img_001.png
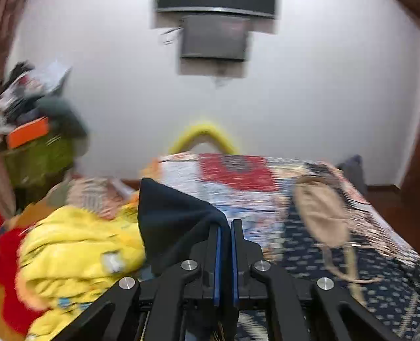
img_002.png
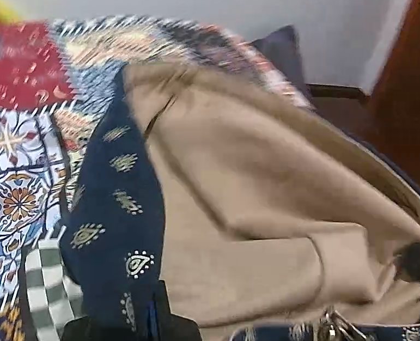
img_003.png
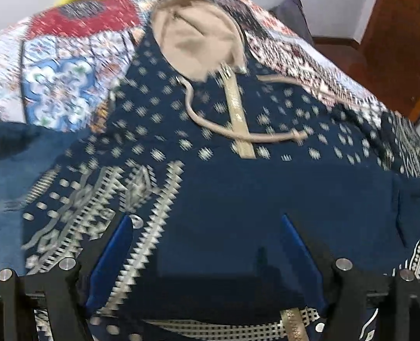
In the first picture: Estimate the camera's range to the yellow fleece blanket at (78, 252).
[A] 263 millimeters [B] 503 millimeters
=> A
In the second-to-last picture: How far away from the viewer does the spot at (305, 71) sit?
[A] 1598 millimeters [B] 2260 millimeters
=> A
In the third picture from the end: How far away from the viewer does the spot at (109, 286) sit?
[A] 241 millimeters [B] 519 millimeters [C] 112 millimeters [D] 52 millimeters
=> A
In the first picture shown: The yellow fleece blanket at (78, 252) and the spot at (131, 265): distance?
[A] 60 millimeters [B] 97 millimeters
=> B
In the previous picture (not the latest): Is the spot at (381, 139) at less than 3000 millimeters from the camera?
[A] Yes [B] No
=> A
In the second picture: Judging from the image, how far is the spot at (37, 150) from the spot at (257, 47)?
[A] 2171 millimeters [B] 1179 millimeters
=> B
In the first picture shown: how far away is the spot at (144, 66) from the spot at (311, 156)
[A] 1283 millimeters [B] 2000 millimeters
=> A
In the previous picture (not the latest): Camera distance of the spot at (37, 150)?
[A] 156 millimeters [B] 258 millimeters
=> B
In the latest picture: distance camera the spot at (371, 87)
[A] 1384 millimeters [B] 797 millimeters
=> A
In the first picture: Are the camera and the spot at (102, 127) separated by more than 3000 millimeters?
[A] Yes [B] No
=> B
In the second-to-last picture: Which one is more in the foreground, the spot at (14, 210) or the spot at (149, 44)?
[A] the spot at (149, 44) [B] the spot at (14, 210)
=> B
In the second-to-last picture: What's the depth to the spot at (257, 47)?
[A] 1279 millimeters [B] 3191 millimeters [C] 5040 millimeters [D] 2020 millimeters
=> A
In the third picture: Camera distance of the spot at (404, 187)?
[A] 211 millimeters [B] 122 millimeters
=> A
